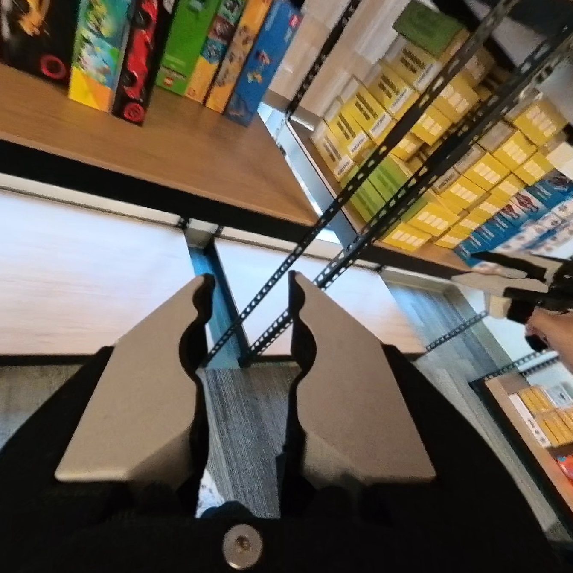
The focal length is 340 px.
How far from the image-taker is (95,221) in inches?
46.46

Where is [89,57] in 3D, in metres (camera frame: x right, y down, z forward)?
(-0.310, -0.353, 0.529)

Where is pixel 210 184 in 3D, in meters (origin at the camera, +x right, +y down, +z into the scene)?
(-0.146, -0.187, 0.642)

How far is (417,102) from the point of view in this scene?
25.76 inches

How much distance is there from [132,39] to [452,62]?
0.51 metres

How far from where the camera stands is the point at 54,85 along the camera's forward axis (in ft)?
1.83

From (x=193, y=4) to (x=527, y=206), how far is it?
3.676 feet

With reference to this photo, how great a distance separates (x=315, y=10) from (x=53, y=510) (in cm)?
126.8

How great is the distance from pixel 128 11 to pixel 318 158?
707 millimetres

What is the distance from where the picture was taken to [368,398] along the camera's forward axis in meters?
0.08

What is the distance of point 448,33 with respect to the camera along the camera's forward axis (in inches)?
34.93

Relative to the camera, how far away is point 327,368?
0.09 metres

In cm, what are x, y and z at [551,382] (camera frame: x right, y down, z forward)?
(173.7, 65.3, 244.1)

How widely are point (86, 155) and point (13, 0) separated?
22.6cm

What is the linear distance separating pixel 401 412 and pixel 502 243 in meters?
1.38

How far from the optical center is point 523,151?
3.327ft

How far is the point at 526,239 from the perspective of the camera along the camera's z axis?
132.9 cm

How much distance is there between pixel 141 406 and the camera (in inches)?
2.83
